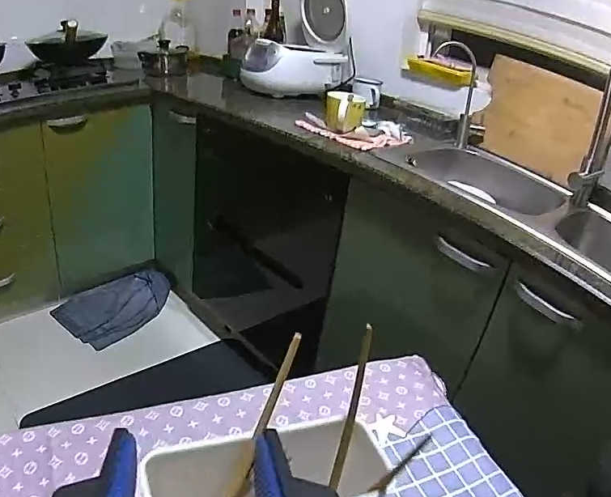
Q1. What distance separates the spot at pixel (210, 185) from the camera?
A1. About 59.0 in.

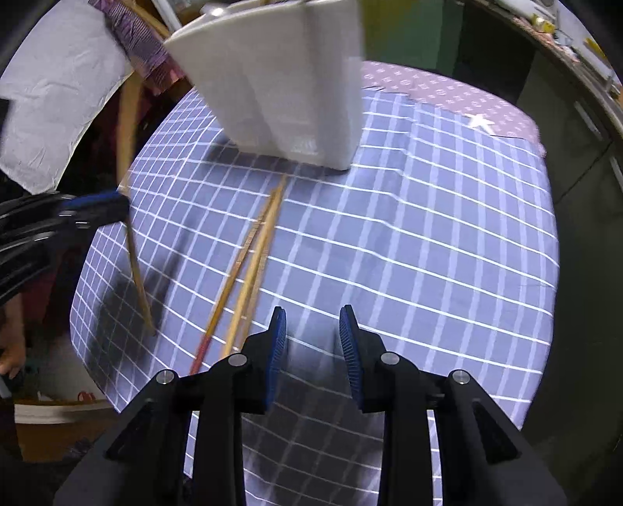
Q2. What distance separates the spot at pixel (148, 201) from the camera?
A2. About 10.1 in.

